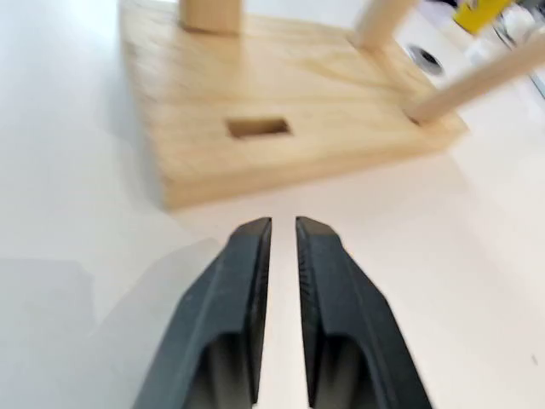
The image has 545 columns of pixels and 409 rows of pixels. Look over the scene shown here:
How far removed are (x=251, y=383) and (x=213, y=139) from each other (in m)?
0.101

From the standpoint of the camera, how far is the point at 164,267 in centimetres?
11.1

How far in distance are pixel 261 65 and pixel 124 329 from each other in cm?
16.1

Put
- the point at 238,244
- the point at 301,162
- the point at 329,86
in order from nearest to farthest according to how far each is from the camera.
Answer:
the point at 238,244, the point at 301,162, the point at 329,86

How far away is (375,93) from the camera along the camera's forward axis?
0.193 m

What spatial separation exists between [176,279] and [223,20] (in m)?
0.159

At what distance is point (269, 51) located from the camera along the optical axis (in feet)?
0.571

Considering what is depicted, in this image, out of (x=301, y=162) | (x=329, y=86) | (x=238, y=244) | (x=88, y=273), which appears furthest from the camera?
(x=329, y=86)

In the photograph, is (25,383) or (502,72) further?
(502,72)

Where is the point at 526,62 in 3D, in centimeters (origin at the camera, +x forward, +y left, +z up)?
(14.2, -14.1, 8.7)

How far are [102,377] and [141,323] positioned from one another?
0.78 inches

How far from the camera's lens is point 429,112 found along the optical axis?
0.609ft

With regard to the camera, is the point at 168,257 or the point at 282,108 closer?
the point at 168,257

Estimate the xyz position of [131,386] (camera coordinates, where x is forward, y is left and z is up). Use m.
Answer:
(0.091, 0.051, -0.060)

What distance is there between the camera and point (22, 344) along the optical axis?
0.280ft

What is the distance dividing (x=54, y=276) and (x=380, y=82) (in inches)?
9.21

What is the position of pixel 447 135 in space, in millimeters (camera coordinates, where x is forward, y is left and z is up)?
(204, -134, 64)

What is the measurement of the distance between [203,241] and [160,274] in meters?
0.023

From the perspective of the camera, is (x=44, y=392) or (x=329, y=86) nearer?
(x=44, y=392)

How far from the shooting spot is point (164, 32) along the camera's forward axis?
0.492ft

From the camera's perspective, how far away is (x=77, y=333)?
0.302 ft

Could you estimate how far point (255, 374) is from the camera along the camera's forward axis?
0.219 feet

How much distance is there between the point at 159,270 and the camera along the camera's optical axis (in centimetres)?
11.0
